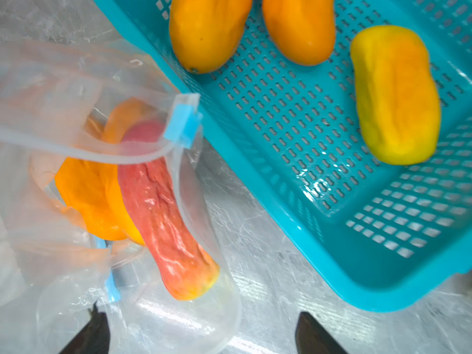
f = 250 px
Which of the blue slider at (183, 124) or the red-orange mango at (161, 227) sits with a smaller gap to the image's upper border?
The blue slider.
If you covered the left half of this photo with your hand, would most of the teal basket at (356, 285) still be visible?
Yes.
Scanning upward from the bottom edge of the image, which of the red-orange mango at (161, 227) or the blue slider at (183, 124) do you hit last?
The blue slider.
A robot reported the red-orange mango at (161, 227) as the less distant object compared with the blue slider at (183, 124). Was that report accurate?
No.
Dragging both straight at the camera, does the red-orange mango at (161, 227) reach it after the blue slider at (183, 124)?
Yes.
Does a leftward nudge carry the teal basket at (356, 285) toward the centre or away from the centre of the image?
Toward the centre.
